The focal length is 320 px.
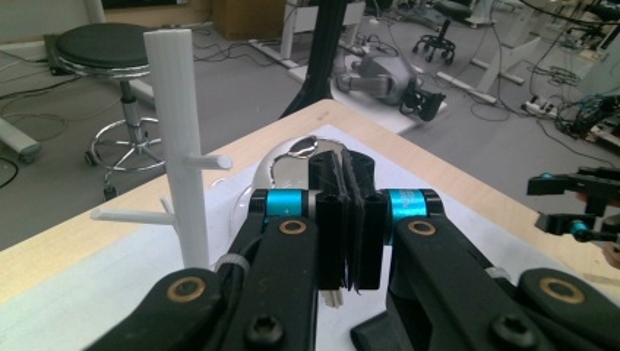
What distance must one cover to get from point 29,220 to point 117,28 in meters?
0.691

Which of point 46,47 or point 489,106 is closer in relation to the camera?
point 46,47

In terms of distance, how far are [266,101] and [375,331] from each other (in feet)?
5.475

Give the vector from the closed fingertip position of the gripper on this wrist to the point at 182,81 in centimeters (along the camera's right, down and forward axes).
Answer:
(-7.0, -5.2, 3.5)

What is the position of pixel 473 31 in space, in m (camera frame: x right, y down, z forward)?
(1.855, -1.643, 3.594)

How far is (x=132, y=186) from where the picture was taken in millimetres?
1194

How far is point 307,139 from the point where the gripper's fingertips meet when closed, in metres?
0.227

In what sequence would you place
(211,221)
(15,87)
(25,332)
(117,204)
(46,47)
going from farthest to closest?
1. (46,47)
2. (15,87)
3. (117,204)
4. (211,221)
5. (25,332)

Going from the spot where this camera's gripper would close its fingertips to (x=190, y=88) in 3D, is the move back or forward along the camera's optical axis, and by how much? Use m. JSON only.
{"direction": "forward", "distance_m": 0.042}

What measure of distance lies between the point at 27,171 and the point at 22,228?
28.0 cm

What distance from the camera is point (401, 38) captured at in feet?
9.996

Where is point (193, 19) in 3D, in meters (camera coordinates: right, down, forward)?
(-0.911, -1.217, 2.465)

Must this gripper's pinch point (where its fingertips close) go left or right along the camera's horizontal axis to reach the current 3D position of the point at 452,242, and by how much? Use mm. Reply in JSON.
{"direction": "right", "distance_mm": 21}

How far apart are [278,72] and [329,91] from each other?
0.835 metres

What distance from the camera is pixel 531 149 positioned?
1.940 m

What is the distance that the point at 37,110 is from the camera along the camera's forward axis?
143.8 centimetres

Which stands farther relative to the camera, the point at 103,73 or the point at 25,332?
the point at 103,73

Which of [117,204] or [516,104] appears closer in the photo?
[117,204]

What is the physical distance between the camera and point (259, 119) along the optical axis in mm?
1689

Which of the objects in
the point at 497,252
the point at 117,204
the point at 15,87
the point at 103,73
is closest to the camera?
the point at 117,204

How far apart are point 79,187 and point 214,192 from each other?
104.9cm

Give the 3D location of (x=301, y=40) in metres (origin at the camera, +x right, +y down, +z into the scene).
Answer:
(-0.068, -1.100, 2.576)

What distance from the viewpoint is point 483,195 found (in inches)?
20.86

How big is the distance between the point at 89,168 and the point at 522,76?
10.997 ft

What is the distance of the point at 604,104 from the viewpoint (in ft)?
7.143

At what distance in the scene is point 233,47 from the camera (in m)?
2.301

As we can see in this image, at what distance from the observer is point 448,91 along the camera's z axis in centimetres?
234.0
